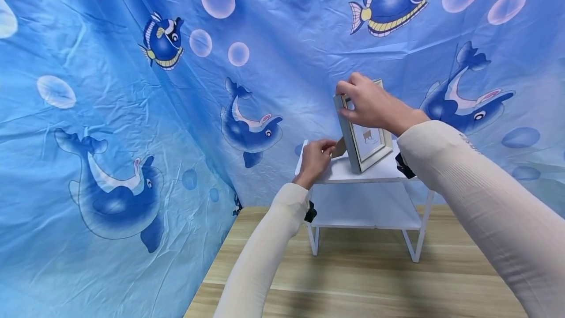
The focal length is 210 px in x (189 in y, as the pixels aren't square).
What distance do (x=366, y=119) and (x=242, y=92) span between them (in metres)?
0.434

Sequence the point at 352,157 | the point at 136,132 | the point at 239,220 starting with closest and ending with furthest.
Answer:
the point at 352,157, the point at 136,132, the point at 239,220

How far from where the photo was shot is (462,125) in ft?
1.952

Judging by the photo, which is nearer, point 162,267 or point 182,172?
point 162,267

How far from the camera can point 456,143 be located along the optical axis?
23.9 cm

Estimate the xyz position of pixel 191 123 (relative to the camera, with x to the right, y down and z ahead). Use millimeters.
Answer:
(-355, -146, 762)

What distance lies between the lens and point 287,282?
59.9 centimetres

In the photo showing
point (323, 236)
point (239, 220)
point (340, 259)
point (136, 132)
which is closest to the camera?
point (136, 132)

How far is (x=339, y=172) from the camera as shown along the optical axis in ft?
1.621

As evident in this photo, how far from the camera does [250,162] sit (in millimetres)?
783

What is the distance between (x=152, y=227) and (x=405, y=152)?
0.592m

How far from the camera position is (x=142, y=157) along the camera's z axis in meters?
0.526

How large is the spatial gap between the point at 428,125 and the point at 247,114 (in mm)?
533

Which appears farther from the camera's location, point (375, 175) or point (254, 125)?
point (254, 125)

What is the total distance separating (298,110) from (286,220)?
40.0 centimetres

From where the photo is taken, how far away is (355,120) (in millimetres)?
356

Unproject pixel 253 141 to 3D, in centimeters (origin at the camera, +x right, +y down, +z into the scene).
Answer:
(-12.0, -7.0, 73.3)

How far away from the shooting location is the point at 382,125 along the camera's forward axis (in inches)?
12.63

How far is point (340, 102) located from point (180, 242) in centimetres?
61.0

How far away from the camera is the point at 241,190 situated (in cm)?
88.1

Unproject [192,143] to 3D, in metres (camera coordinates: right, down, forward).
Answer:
(-0.319, -0.056, 0.689)

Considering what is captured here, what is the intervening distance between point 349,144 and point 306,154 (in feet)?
0.319

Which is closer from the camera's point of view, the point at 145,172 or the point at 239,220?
the point at 145,172
